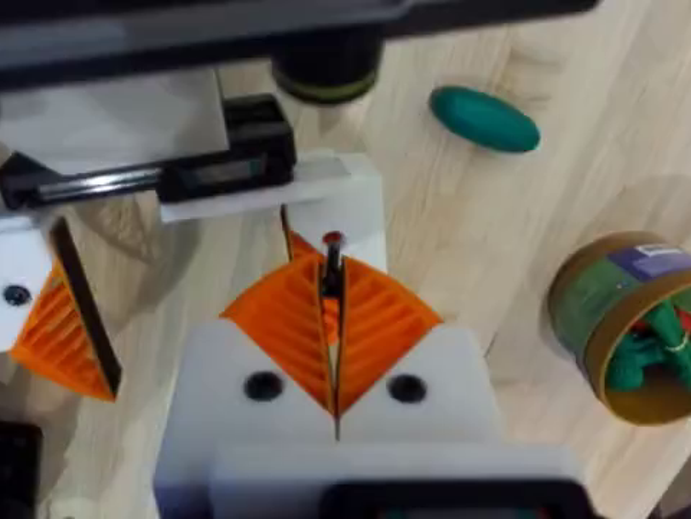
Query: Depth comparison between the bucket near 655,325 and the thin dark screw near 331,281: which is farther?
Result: My answer is the bucket.
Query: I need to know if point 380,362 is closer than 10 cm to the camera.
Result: no
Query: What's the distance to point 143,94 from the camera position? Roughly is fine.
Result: Around 13 cm.
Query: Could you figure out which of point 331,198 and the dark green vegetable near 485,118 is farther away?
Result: That would be the dark green vegetable near 485,118.
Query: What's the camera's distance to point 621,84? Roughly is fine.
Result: 41 cm, roughly.
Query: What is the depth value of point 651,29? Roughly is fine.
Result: 40 cm.
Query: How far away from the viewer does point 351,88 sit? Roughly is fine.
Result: Somewhere near 9 cm.
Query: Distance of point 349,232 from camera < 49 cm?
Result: yes
